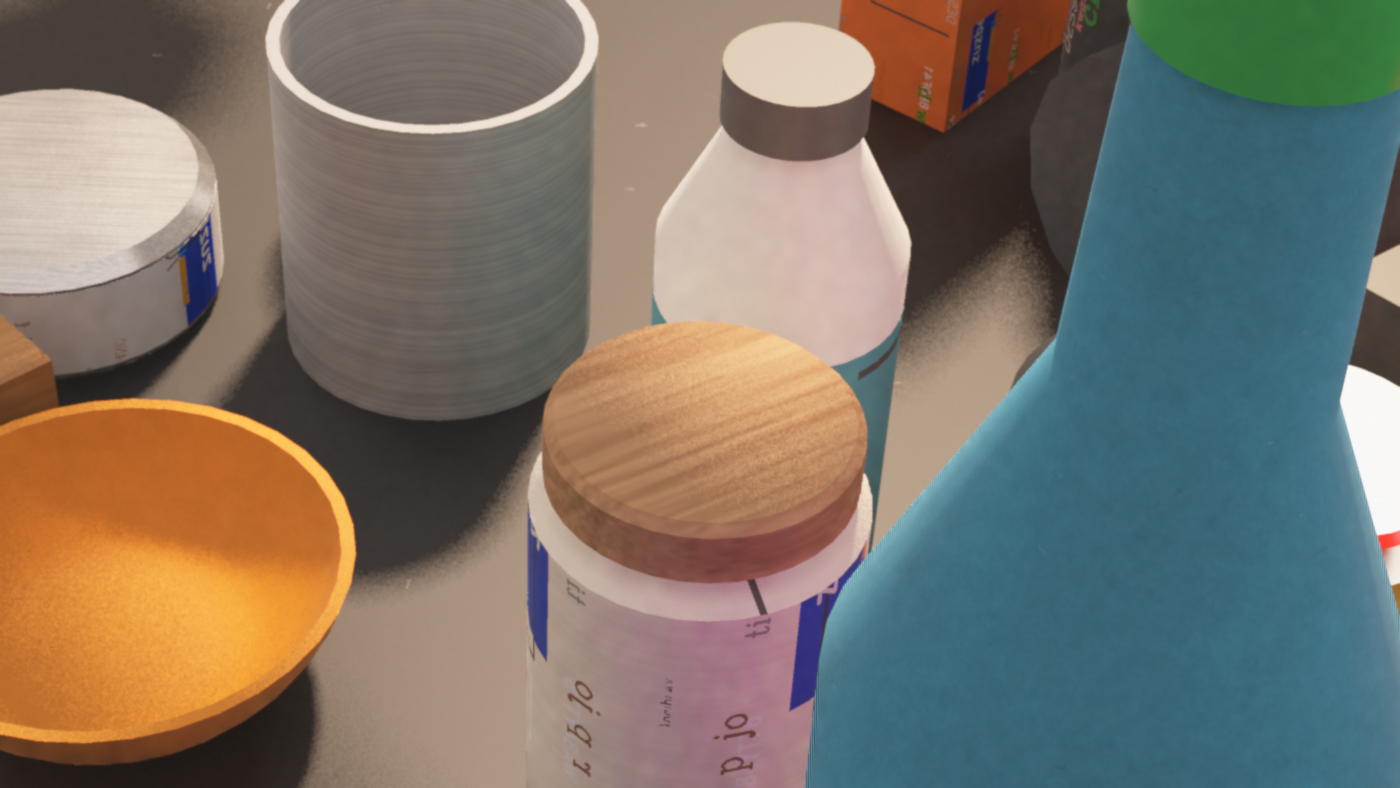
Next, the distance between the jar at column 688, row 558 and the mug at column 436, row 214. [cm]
16.7
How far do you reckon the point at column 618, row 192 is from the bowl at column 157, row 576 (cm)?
18.9
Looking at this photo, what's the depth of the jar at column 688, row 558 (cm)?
44.6
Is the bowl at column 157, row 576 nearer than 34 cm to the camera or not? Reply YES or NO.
NO.
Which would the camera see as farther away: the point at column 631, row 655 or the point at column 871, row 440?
point at column 871, row 440
